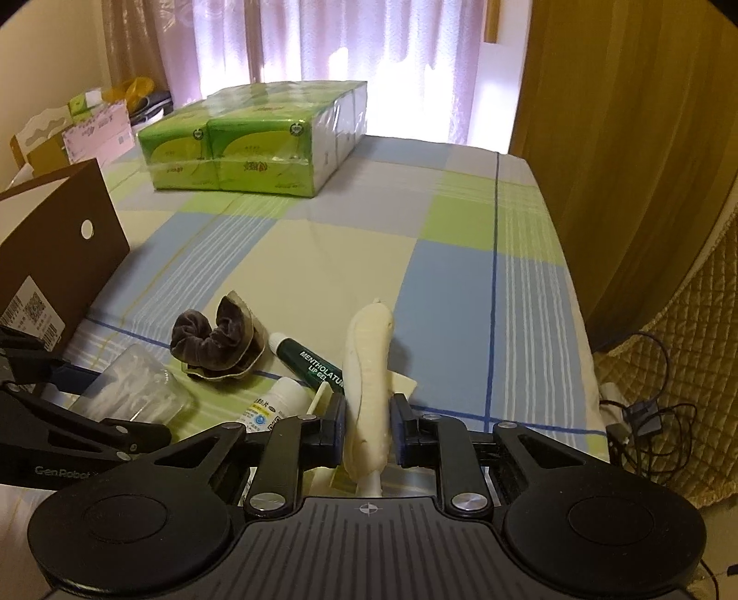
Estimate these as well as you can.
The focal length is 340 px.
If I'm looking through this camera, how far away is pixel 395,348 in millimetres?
The depth is 238 millimetres.
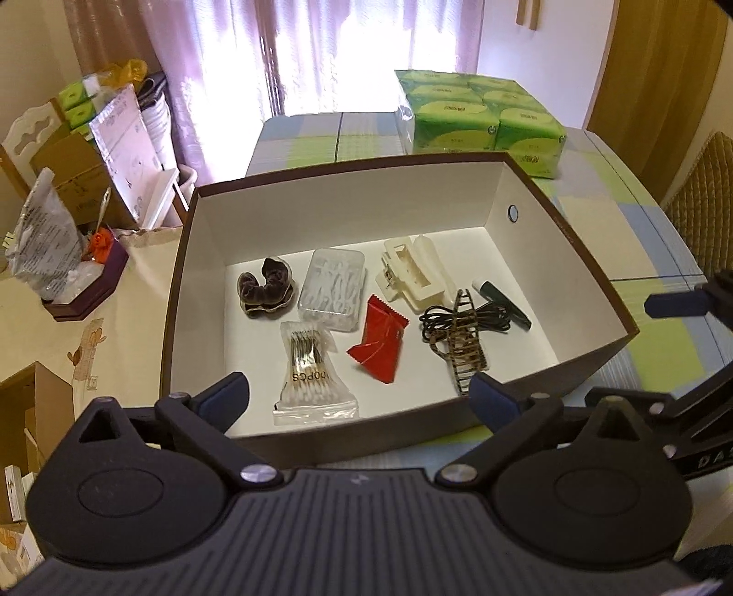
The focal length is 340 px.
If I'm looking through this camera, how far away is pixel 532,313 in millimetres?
The depth is 350 millimetres.
